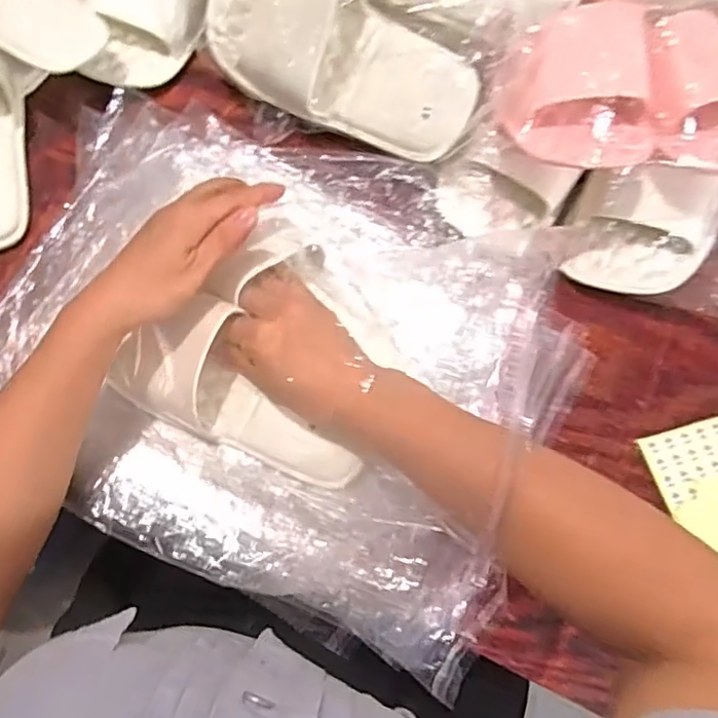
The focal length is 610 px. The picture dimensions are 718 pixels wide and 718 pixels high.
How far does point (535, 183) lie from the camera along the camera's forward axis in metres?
0.558

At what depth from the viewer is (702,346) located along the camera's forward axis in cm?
57.5

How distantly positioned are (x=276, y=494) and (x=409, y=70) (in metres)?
0.354

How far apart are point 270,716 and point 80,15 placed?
1.855 feet

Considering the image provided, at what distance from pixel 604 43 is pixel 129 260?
0.371 m

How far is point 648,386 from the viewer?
559mm

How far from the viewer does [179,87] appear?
1.840ft

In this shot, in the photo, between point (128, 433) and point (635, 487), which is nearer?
point (128, 433)

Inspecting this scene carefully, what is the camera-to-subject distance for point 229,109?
0.571 metres

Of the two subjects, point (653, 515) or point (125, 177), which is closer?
point (653, 515)

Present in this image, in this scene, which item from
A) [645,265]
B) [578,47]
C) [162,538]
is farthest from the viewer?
[645,265]

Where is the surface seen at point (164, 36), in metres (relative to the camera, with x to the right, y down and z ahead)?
(-0.179, -0.288, 0.550)

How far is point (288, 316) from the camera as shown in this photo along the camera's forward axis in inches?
16.57

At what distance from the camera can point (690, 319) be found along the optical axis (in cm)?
57.4

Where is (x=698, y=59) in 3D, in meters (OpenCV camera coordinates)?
(0.232, -0.211, 0.514)

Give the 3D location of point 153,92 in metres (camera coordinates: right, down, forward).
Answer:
(-0.190, -0.240, 0.549)

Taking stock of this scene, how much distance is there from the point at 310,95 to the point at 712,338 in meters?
0.388

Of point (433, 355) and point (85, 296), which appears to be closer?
point (85, 296)

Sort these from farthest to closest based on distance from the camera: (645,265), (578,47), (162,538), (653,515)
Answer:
(645,265), (578,47), (162,538), (653,515)

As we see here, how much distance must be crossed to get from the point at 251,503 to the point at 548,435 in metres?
0.243

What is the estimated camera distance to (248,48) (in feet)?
1.716

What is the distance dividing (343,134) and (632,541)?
1.311 feet

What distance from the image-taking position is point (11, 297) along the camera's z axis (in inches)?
17.65
